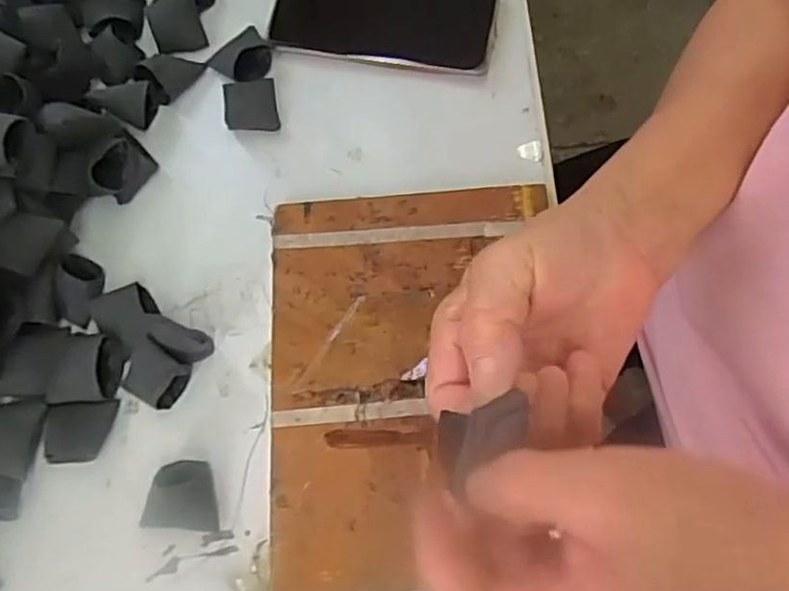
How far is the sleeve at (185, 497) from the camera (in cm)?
37.9
